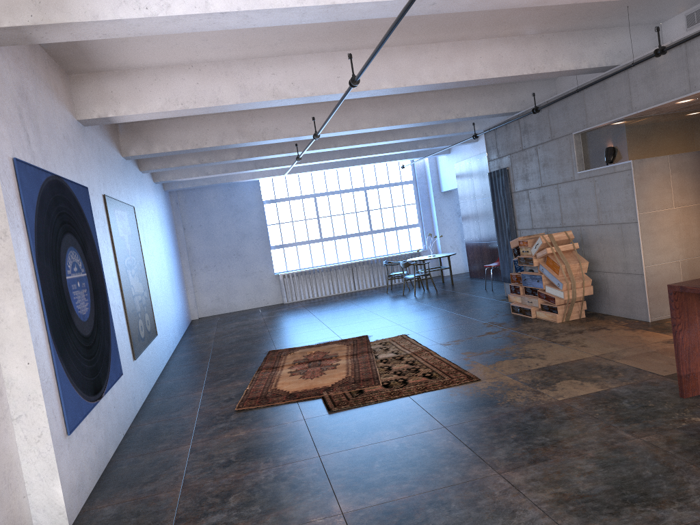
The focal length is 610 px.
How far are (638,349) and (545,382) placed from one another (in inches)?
56.3

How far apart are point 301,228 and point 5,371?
13.6 meters

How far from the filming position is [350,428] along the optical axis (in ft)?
18.2

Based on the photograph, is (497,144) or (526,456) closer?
(526,456)

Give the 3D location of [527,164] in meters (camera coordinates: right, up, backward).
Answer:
(2.63, 1.94, -10.53)

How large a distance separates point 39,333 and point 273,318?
995 cm

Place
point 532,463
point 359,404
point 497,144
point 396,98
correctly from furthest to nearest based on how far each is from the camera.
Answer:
point 497,144, point 396,98, point 359,404, point 532,463

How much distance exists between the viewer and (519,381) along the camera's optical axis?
245 inches

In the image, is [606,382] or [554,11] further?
[554,11]

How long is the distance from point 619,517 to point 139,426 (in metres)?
5.21

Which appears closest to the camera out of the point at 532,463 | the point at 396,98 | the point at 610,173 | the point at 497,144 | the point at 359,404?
the point at 532,463

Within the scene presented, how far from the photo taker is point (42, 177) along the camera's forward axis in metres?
5.05

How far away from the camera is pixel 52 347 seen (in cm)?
455

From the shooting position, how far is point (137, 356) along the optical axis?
7.85 metres

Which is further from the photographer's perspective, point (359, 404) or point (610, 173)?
point (610, 173)

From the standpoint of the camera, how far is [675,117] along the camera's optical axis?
8201 mm

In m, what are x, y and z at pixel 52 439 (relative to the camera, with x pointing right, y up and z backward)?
(-2.29, -1.16, -4.28)

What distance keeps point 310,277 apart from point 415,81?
10447 millimetres

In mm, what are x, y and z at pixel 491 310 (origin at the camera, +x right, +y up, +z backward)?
(2076, -616, -10889)

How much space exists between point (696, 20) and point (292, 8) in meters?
5.92

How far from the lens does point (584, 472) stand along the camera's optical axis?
13.0 ft

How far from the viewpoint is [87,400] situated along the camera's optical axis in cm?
526

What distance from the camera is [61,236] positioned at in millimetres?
5319
